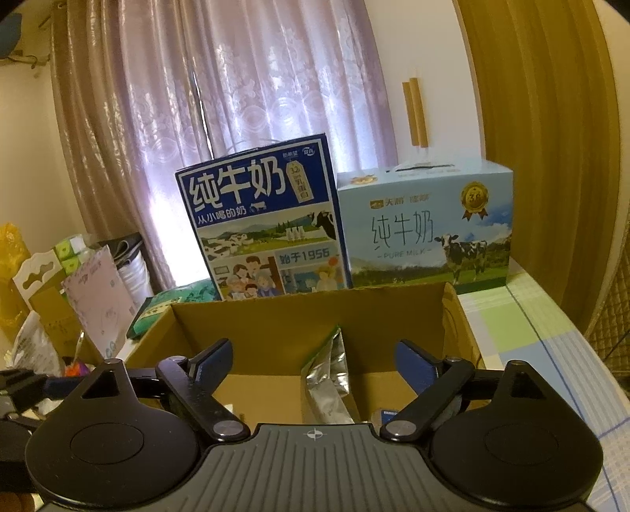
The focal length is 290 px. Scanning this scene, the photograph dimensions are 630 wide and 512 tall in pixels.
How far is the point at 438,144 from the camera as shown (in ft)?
2.30

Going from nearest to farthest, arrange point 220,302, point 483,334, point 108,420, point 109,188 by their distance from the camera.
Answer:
point 108,420 < point 220,302 < point 483,334 < point 109,188

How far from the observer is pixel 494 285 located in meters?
0.43

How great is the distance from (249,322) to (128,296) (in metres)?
1.19

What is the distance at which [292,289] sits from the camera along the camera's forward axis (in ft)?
1.54

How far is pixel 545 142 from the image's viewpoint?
1.415 feet

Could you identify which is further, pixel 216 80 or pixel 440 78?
pixel 216 80

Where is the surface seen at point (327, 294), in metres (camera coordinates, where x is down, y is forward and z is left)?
(0.024, 0.301, -0.014)

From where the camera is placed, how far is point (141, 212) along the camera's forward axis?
1.33 m

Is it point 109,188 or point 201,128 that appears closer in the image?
point 201,128

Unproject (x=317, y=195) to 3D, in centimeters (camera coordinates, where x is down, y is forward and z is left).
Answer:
(-10.3, 39.4, -0.5)

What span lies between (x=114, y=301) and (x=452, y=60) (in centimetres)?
145.8

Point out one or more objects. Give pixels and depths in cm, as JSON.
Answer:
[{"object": "pink curtain", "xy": [236, 87], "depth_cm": 111.8}]

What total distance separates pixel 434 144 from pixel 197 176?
654 mm

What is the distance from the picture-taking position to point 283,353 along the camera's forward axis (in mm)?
350

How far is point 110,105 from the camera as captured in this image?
1090 mm

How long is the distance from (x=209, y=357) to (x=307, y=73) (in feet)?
4.38

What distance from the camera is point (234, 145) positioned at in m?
1.23
